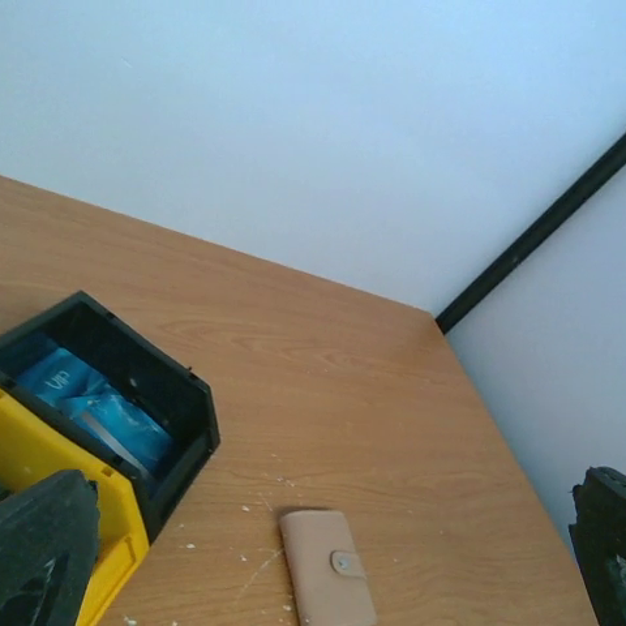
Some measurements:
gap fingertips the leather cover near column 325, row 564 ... 41.9 centimeters
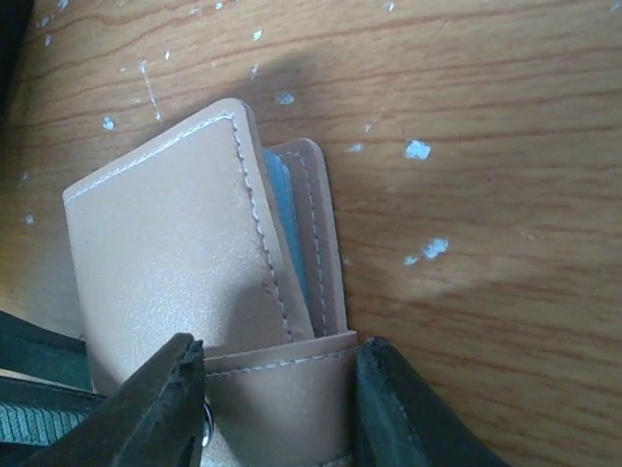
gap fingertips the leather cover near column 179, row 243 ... 3.1 centimeters
